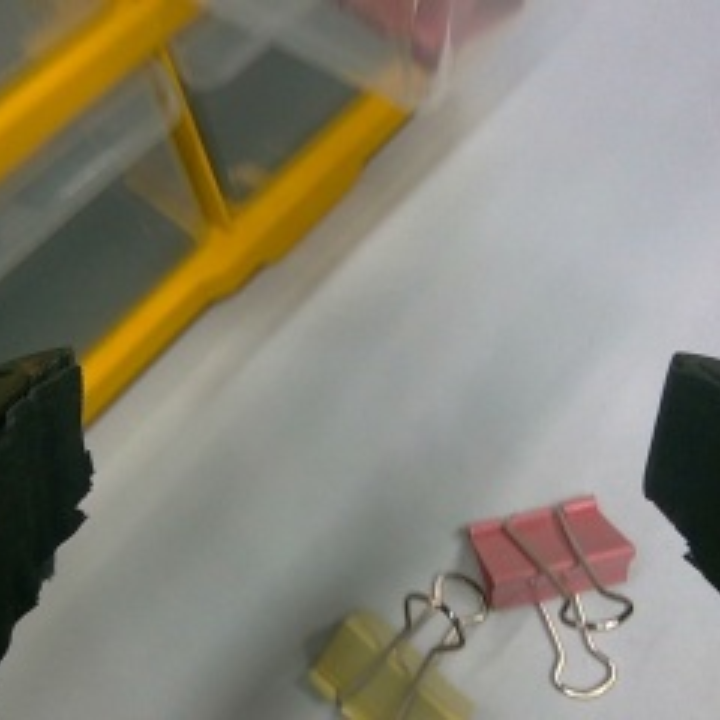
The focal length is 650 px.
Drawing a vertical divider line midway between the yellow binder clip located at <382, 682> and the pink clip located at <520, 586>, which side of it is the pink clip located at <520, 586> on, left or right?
Right.

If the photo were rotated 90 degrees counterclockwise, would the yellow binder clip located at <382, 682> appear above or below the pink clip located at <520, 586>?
Below.

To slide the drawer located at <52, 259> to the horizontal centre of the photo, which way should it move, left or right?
Right.

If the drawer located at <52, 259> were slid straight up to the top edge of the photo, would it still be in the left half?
Yes.

